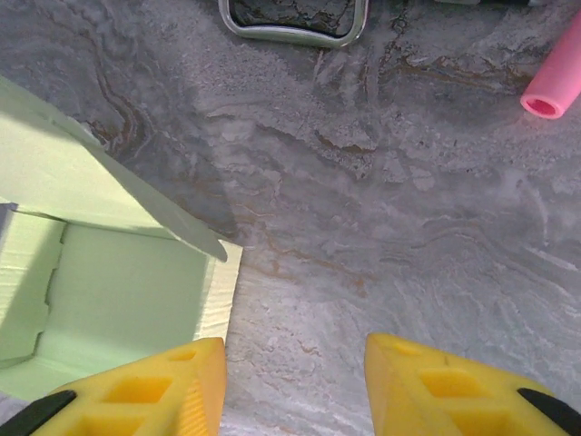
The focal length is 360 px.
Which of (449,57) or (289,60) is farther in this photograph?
(289,60)

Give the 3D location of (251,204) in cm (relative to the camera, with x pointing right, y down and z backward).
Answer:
(-2.6, -0.9, -23.1)

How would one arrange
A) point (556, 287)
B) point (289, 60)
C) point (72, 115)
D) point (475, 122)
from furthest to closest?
point (72, 115) → point (289, 60) → point (475, 122) → point (556, 287)

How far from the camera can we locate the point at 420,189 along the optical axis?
205 mm

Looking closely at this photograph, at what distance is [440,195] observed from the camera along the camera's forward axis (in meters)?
0.20

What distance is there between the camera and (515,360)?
17.9cm

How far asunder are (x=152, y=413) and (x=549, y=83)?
222mm

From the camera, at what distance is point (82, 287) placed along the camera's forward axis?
0.825ft

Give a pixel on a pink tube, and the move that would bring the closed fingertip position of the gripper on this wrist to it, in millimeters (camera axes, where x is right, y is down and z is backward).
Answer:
(554, 84), offset (133, -104, -85)

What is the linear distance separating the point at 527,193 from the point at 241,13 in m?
0.23

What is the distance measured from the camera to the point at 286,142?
232 millimetres

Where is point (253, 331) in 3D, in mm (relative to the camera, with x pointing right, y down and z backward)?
(-23, 70, -217)

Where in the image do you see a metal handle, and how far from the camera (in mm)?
(292, 29), 233 mm

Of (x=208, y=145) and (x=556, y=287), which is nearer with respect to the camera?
(x=556, y=287)

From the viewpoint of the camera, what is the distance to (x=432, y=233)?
7.87 inches

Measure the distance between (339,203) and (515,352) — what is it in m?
0.12

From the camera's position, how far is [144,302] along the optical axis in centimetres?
23.7

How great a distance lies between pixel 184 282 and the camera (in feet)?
0.76

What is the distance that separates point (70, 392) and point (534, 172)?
0.728 ft
